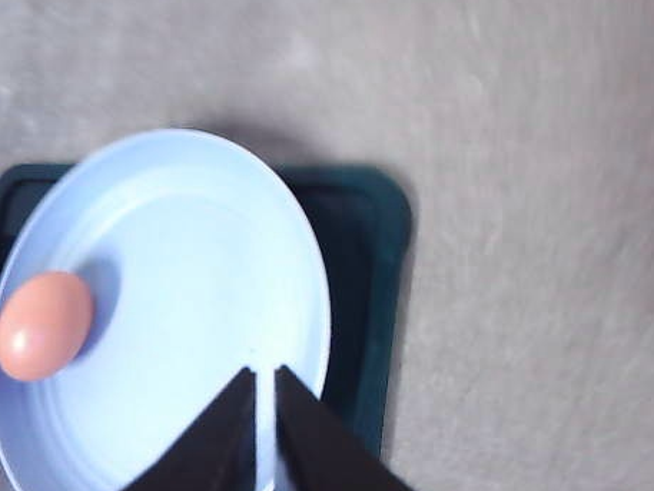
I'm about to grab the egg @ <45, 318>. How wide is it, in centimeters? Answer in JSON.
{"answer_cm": 5.7}

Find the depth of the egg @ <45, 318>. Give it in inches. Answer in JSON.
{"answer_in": 12.6}

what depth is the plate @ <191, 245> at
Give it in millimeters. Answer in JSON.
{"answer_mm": 328}

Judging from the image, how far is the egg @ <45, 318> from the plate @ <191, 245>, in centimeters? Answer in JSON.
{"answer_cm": 8.0}

